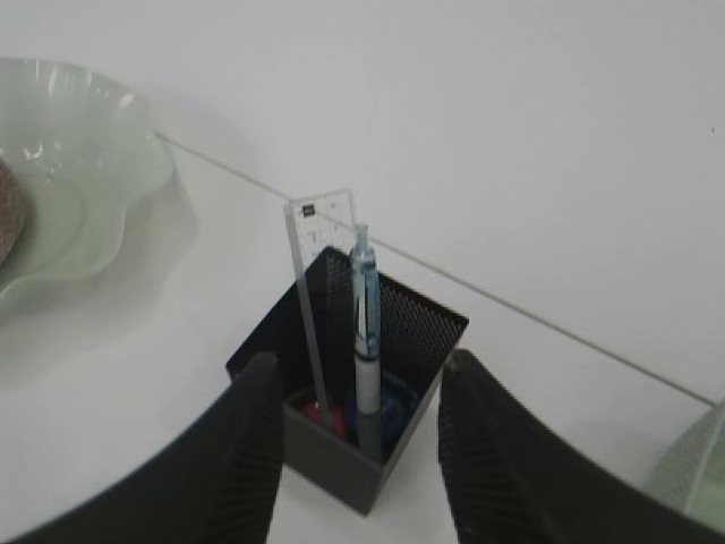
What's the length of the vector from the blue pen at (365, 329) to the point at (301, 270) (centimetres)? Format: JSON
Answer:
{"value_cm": 3.8}
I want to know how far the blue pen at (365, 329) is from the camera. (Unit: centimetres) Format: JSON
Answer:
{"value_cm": 24.1}
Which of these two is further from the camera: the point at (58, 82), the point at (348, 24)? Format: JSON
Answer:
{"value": "point at (348, 24)"}
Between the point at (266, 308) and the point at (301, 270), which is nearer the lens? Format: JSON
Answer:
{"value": "point at (301, 270)"}
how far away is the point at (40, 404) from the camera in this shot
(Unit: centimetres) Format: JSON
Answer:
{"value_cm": 30.7}
